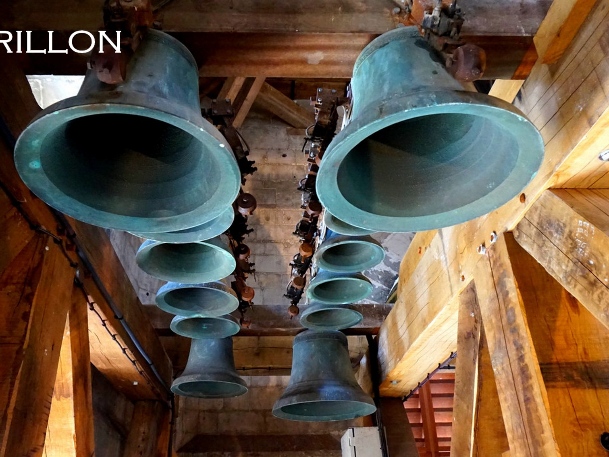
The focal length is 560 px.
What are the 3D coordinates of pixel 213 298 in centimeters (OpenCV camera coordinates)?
(-54, 41, 326)

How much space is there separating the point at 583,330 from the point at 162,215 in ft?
5.46

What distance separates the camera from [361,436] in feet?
13.5

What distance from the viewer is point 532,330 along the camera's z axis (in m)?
2.19

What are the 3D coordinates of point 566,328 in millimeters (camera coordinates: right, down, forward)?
(1013, 386, 2219)

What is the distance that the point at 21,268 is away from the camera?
7.56 ft

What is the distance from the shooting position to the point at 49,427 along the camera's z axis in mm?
2875

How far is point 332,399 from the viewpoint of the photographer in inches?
144

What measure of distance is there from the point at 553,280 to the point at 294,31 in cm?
143

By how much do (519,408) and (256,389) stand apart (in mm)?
3889

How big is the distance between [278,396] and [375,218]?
4.25m

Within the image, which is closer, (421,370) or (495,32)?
(495,32)

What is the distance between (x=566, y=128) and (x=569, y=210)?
11.2 inches

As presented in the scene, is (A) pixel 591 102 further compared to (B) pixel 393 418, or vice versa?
(B) pixel 393 418

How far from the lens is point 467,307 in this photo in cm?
287

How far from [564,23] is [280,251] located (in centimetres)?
440

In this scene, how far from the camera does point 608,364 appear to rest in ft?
7.06

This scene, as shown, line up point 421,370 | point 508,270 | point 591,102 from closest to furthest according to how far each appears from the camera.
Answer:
point 591,102 → point 508,270 → point 421,370

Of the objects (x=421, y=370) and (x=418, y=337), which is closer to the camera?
(x=418, y=337)

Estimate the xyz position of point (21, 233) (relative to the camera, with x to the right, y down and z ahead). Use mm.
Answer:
(-1175, 22, 2266)

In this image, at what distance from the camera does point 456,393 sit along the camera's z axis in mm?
2956

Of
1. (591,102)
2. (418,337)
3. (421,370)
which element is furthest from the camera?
(421,370)

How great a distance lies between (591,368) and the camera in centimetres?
214
